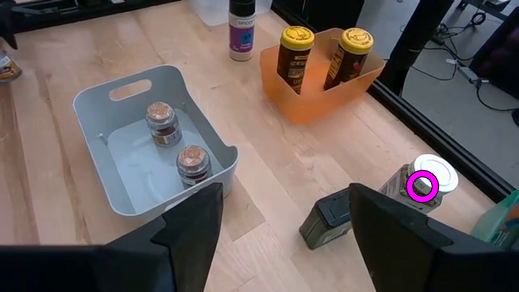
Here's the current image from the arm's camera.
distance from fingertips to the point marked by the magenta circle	215 millimeters
